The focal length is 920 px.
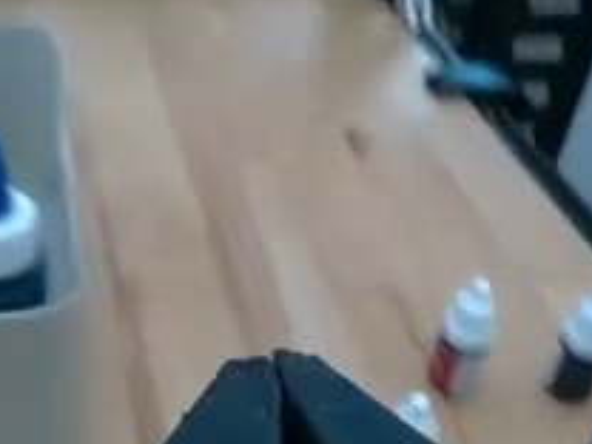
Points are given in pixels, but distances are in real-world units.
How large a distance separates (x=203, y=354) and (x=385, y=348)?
0.076 meters

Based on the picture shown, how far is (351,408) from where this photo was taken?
3.53 inches

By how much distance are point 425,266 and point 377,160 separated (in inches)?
3.64

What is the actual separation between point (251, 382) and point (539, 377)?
12.21 inches

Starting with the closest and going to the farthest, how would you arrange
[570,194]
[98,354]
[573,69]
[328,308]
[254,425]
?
[254,425] < [98,354] < [328,308] < [570,194] < [573,69]

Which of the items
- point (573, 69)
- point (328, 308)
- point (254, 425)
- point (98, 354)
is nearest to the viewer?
point (254, 425)

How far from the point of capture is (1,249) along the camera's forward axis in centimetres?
25.3

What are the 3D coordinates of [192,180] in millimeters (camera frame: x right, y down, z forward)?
(-54, -21, 468)

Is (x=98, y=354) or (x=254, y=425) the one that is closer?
(x=254, y=425)

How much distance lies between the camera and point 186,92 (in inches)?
21.39

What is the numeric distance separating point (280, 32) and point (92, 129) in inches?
7.36

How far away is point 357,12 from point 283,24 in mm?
68

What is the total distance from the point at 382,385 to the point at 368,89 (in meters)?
0.256

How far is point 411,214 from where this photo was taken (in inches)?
18.49

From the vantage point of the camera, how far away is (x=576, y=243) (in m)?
0.471

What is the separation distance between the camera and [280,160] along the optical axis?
0.496m

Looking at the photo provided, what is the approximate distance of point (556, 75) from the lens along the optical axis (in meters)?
0.867

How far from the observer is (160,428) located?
1.089ft

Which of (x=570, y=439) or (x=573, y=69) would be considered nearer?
(x=570, y=439)

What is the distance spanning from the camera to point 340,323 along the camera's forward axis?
1.296 feet

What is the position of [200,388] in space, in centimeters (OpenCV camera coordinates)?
(-3.7, 6.4, 35.1)

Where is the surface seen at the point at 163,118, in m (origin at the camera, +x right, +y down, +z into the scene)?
(-0.076, -0.059, 0.517)

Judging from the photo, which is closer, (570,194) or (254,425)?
(254,425)
